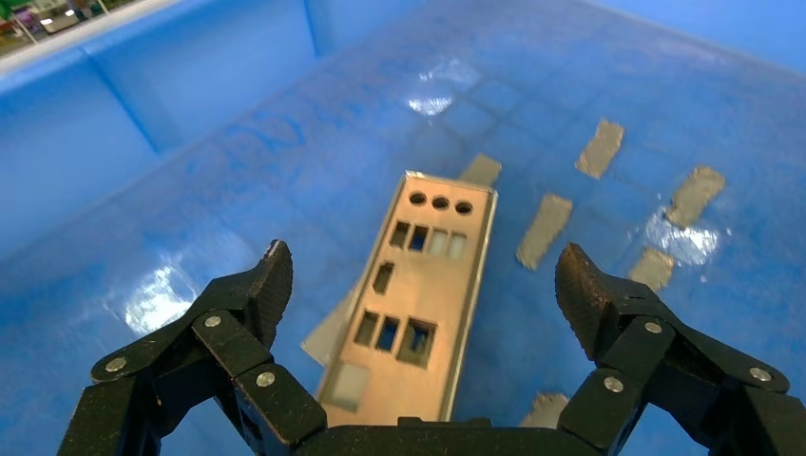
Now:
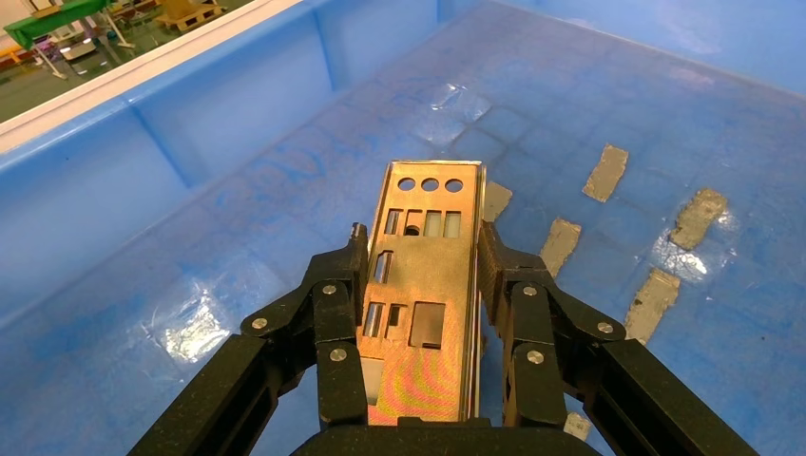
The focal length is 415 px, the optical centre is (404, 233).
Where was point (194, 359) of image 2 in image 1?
hidden
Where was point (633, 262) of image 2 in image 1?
[626, 240]
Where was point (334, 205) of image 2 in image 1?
[312, 175]
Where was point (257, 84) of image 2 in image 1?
[232, 42]
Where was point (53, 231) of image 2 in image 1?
[1, 192]
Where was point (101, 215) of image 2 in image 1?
[57, 177]
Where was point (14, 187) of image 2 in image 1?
out of view
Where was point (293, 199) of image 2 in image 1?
[269, 168]
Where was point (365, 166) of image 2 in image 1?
[347, 136]
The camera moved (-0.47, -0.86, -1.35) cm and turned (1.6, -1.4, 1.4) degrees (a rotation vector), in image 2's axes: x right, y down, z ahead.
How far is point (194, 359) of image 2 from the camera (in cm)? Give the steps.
Match in image 1: hidden, so can't triangulate
Depth by eye ≈ 20.0 cm
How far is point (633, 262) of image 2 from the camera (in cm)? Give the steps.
Match in image 1: (626, 240)
Lens distortion: small
Without the rotation = (626, 240) rotated by (-1.6, 1.4, -1.4) degrees = (640, 246)
Shift in y = 246 - 262 = -16 px
Pixels from centre = 246 - 233 = 13 px
Depth = (focal length · move down - pixels from centre · move ahead) / shift = (415 · (-0.86) - 13 · (-1.35)) / (-16) = (-356.9 - (-17.55)) / (-16) = -339.35 / (-16) = 21.2 cm
